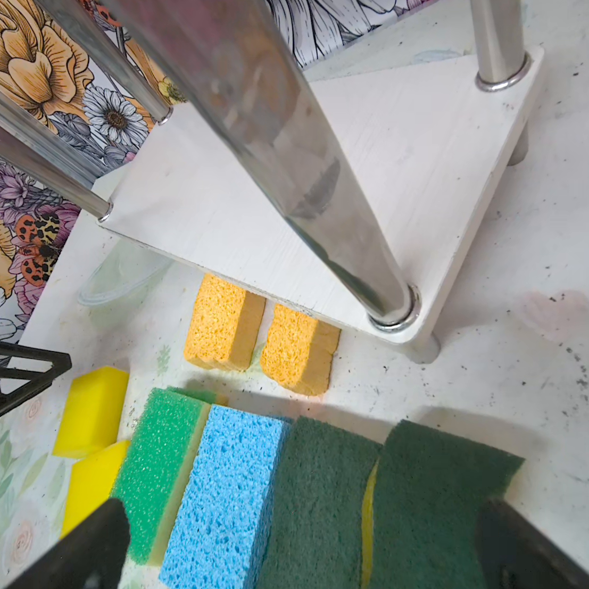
Sliding the yellow sponge located at (90, 422) straight sideways out of the frame, which way is the shorter trip, left or right?
a: left
b: right

a

To keep the yellow sponge located at (90, 422) from colliding with the green sponge located at (309, 575), which sideways direction in the image should it not be moved, right or left?
a: left
b: right

b

Suppose two grippers wait at opposite side edges of the image. Which one, right or left, has the longer reach to the green-topped sponge located at (441, 473)?
a: right
b: left

b

Pulled directly away from the camera, would the yellow sponge located at (90, 422) lead the way ahead of the green-topped sponge located at (441, 473)?
a: no
b: yes

b

Would a coin placed midway between the green-topped sponge located at (441, 473) and the blue sponge located at (221, 527) be on the left of the blue sponge located at (221, 527) in the photo?
a: no
b: yes

a

Would the yellow sponge located at (90, 422) need a longer hook than the green sponge located at (309, 575) to pull it in to the camera?
a: yes
b: no

a

